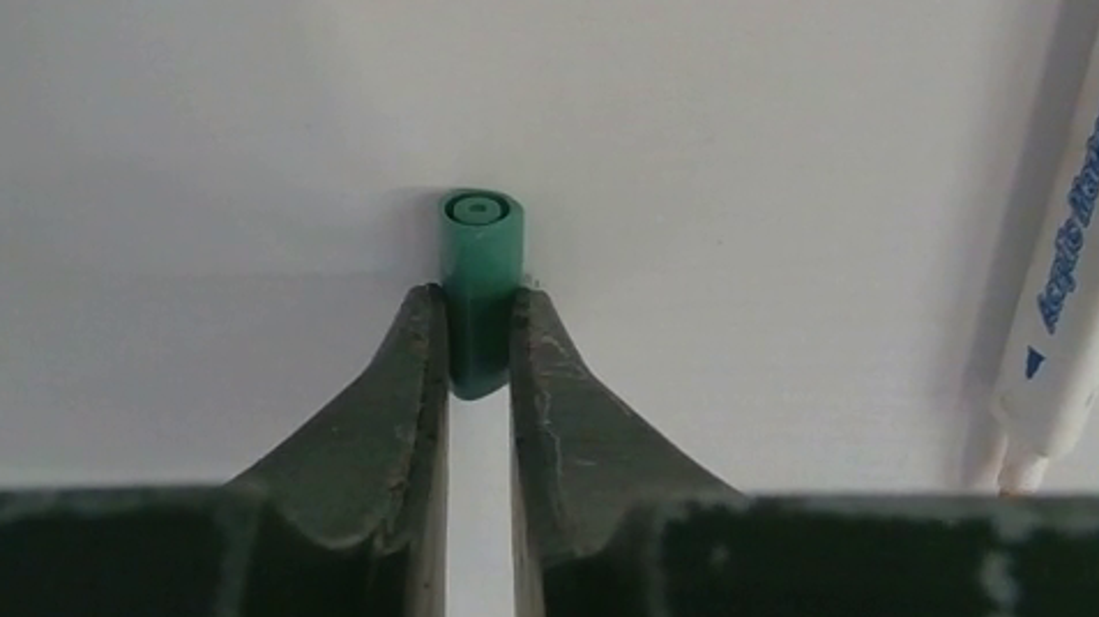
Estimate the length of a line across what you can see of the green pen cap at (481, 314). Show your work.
Real size: about 3.1 cm
Edges: (481, 189), (481, 397)
Size in the image = 397 - 189 = 208 px
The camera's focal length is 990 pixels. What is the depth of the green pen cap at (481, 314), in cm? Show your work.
Depth = focal length * real size / size in the image = 990 * 3.1 / 208 = 14.8 cm
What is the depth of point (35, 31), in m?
0.137
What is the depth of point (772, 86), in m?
0.125
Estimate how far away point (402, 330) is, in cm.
12.5
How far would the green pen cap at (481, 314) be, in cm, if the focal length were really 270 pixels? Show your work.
Depth = focal length * real size / size in the image = 270 * 3.1 / 208 = 4.0 cm
